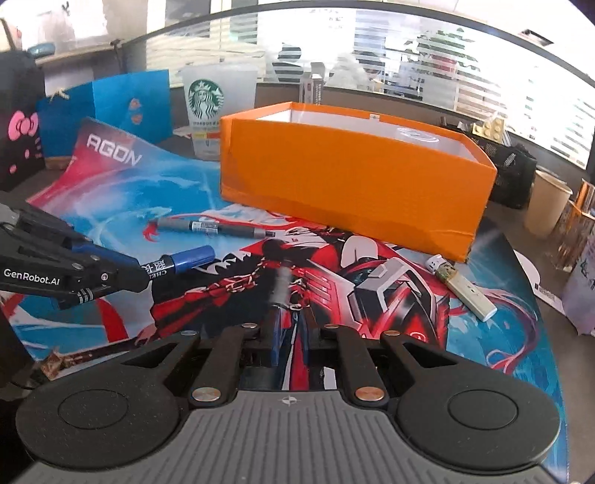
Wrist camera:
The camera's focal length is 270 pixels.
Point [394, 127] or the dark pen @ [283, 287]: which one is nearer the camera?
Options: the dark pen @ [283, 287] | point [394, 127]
the dark pen @ [283, 287]
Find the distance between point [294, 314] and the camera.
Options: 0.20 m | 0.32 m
0.20 m
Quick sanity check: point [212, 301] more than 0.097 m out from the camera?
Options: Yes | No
Yes
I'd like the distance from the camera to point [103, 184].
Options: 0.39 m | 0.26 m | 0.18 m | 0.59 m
0.39 m
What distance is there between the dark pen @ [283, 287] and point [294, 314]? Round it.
0.03 m.
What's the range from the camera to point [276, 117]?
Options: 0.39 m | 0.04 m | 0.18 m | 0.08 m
0.39 m
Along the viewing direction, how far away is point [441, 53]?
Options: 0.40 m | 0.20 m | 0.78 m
0.40 m
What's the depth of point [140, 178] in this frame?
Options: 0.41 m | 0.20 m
0.41 m
